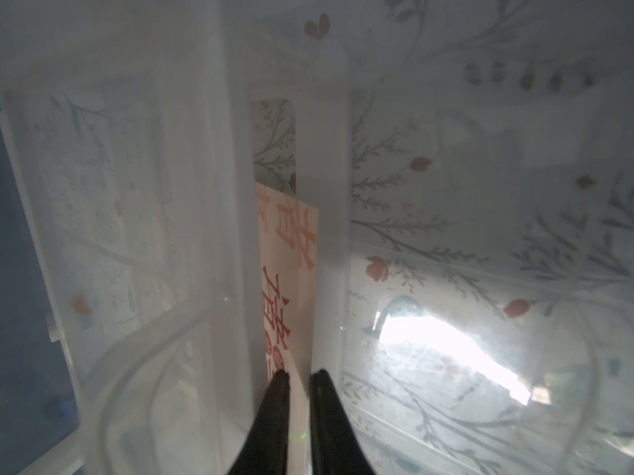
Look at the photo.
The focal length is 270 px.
pixel [88, 204] depth: 27 cm.
camera depth of pixel [529, 155]: 9 cm.
farther from lens, pixel [476, 355] or pixel [587, 300]: Pixel [476, 355].
straight-line distance pixel [470, 443] to pixel [587, 300]: 8 cm.
d(pixel [64, 107], pixel [529, 155]): 36 cm.
